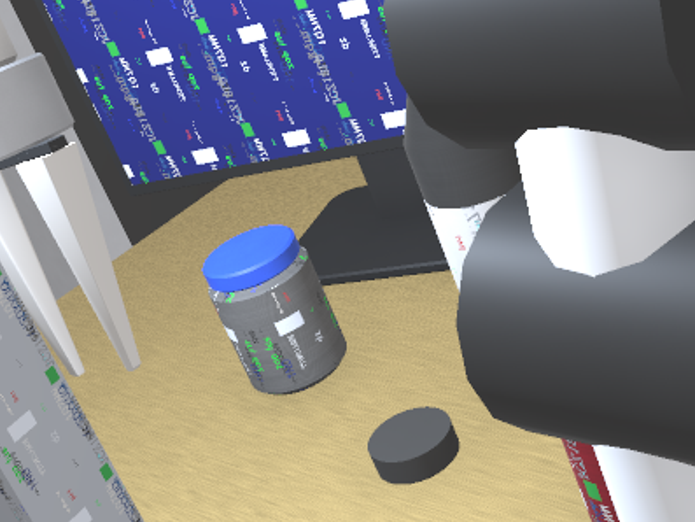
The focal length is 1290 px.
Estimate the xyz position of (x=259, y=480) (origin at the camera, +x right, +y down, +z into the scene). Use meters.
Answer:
(-0.059, 0.147, 0.864)

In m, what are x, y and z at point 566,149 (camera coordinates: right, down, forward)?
(0.075, -0.038, 0.440)

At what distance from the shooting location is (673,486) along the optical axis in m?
0.482

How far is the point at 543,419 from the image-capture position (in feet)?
1.618

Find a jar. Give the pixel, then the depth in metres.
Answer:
(275, 310), 0.915 metres

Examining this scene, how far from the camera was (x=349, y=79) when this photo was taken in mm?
1066

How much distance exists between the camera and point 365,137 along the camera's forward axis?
109.0 cm

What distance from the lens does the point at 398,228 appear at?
3.653 ft

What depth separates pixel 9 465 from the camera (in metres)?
0.625

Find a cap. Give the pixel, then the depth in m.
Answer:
(414, 445), 0.800 m

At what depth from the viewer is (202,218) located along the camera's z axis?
134.4cm

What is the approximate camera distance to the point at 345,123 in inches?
42.93
